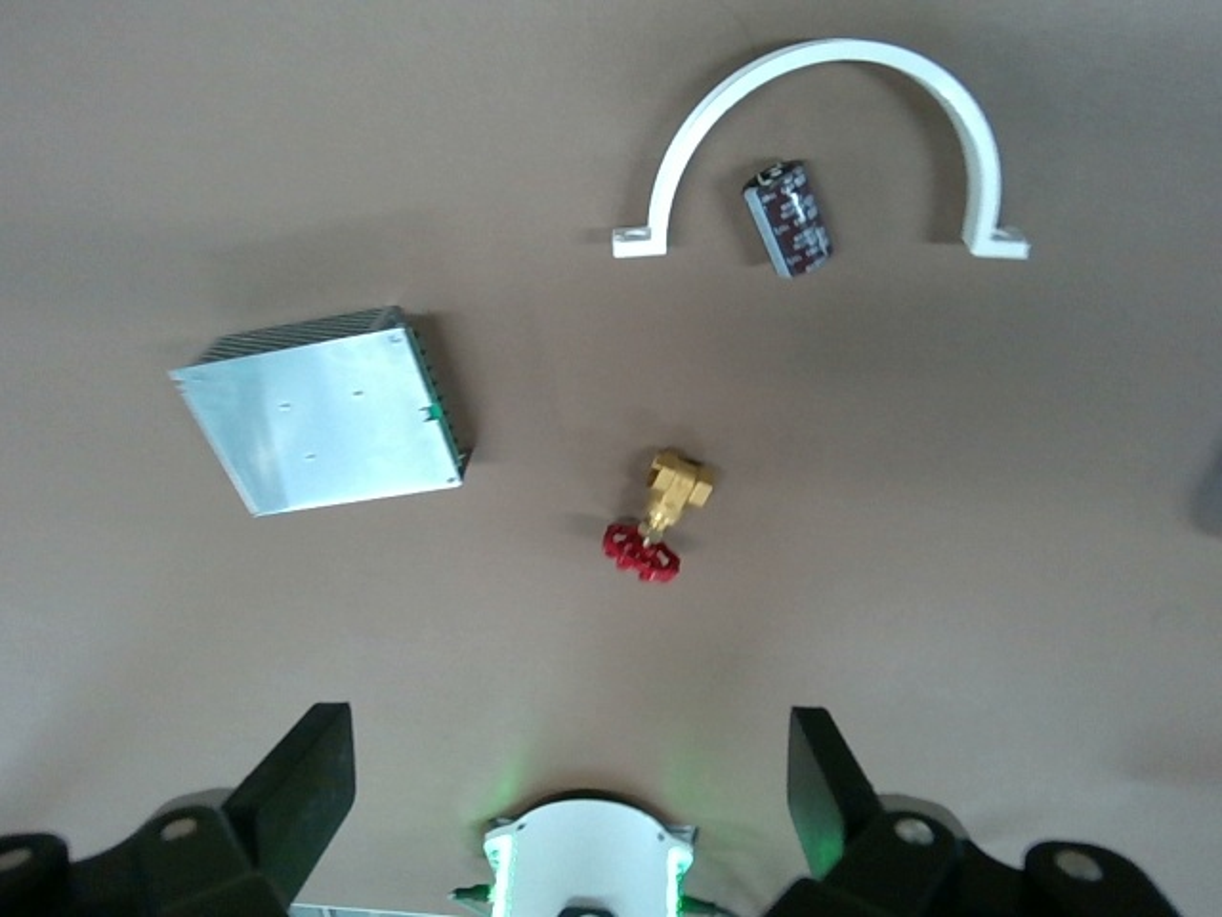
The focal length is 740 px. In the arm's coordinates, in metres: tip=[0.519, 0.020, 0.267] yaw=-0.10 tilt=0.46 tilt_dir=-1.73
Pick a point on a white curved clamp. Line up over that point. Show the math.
White curved clamp: pixel (986, 239)
Spot straight below the gripper: (608, 312)
Gap right in the picture ≈ 0.182 m
Gap up in the picture ≈ 0.043 m
Picture right, in the arm's axes = (cos(yaw), sin(yaw)) = (cos(-0.10), sin(-0.10)) = (0.995, -0.100)
Picture up, in the arm's axes = (-sin(yaw), cos(yaw)) = (0.100, 0.995)
Move = gap right × picture right + gap up × picture up = 0.182 × (0.995, -0.100) + 0.043 × (0.100, 0.995) = (0.185, 0.025) m
New position = tip + move = (0.519, 0.020) + (0.185, 0.025) = (0.704, 0.045) m
Distance to move = √(0.185² + 0.025²) = 0.187 m
Lined up to begin with (within 0.02 m)? 0.187 ≥ 0.02, so no
